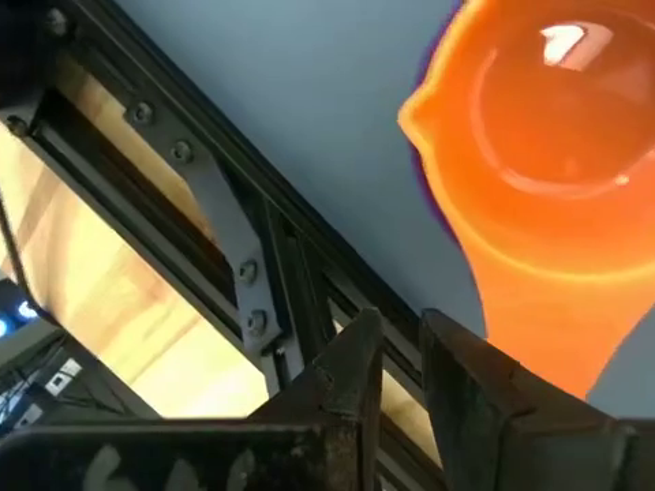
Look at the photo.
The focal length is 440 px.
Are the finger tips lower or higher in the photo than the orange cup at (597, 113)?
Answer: lower
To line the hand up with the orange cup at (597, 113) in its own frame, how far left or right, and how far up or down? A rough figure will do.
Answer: right 6 centimetres, up 5 centimetres
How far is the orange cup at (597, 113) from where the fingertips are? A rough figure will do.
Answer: 9 centimetres
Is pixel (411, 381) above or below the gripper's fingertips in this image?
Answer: below
